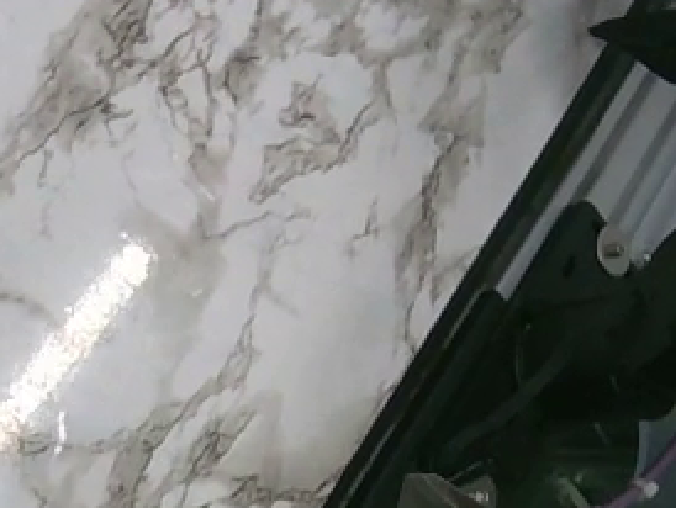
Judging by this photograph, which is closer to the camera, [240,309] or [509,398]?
[240,309]

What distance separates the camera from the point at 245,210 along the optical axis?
425 mm

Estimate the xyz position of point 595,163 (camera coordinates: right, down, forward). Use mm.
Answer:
(146, -50, 599)

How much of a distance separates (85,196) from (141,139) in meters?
0.037

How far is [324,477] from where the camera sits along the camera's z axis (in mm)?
430

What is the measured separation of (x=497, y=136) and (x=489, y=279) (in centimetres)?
7.8

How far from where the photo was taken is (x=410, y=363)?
0.477m

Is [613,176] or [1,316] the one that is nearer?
[1,316]

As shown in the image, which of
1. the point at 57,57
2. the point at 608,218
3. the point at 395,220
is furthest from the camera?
the point at 608,218

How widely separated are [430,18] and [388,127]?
7.0 cm

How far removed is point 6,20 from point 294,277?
163 mm

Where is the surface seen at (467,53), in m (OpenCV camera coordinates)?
(0.065, -0.104, 0.540)

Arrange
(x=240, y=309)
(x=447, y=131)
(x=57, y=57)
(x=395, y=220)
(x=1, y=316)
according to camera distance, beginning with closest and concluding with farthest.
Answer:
(x=1, y=316) → (x=57, y=57) → (x=240, y=309) → (x=395, y=220) → (x=447, y=131)

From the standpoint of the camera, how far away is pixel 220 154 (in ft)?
1.386

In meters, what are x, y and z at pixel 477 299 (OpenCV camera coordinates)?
(0.069, 0.024, 0.512)

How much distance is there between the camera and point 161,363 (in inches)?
15.13

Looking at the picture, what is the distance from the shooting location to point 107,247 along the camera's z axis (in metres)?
0.377

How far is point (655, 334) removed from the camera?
42.9 cm

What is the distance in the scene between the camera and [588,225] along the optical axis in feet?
1.889

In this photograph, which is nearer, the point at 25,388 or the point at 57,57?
the point at 25,388

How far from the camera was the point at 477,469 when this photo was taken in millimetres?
485

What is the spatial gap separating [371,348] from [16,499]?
0.617 ft

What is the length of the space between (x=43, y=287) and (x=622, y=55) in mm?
415
